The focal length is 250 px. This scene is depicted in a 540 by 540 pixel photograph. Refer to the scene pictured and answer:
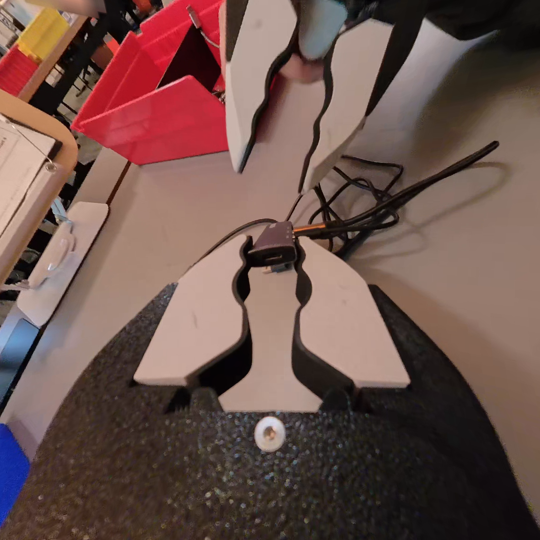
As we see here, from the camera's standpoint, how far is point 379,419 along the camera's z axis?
0.172ft

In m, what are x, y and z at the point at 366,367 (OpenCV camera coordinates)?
(0.025, 0.025, 0.066)

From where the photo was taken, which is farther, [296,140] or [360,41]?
[296,140]

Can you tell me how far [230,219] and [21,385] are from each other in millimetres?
397

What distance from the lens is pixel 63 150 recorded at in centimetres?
36.7

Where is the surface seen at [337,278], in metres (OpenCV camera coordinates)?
(0.026, 0.003, 0.096)

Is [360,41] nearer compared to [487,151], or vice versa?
[360,41]

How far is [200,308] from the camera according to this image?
8.3 centimetres

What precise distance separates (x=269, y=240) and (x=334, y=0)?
13.8cm

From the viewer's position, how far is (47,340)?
1.278 feet

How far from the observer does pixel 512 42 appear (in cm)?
19.8

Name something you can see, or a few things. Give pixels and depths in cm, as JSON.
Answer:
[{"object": "red bin", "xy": [153, 115], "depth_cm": 30.0}, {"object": "hub", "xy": [274, 239], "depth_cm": 12.0}]

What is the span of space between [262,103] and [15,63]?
191.4 cm

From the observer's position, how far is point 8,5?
150.6 cm

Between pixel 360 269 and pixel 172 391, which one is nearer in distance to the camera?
pixel 172 391

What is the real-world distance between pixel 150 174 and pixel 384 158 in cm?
37.0

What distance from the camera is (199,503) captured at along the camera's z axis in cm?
4.3

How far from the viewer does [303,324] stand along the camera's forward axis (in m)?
0.078
